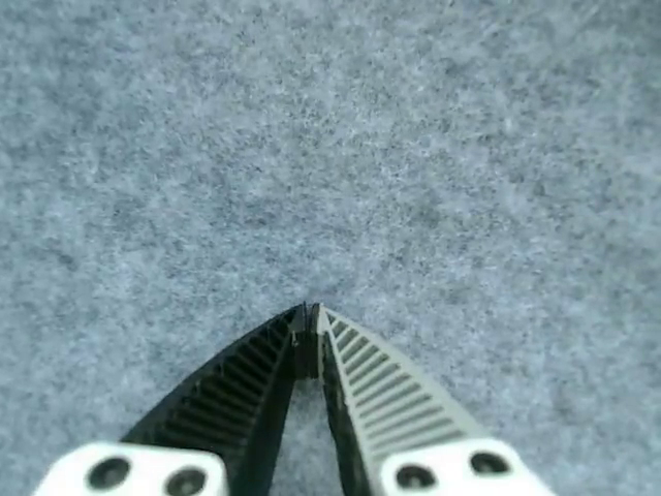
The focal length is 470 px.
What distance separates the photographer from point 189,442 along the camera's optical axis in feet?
0.281

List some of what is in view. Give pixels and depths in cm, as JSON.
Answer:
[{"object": "grey felt tabletop", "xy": [309, 125], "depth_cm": 11.7}]

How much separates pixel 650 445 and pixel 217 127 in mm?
152

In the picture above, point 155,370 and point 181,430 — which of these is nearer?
point 181,430

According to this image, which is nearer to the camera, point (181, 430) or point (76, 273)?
point (181, 430)

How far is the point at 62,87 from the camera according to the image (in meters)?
0.110

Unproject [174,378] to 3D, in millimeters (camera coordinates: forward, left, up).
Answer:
(134, 42, -39)

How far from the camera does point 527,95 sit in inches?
4.20

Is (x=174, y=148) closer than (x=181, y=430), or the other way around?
(x=181, y=430)

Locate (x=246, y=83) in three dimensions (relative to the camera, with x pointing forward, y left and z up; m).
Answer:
(0.113, 0.018, 0.038)

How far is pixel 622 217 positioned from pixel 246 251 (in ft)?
0.299

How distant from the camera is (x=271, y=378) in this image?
0.105m

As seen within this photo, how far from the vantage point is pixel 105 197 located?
0.129 m

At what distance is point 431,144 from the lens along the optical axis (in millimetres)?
117

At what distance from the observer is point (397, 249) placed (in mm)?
119

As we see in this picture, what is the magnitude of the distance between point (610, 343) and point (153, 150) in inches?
5.03

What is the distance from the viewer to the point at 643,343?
11.4 cm
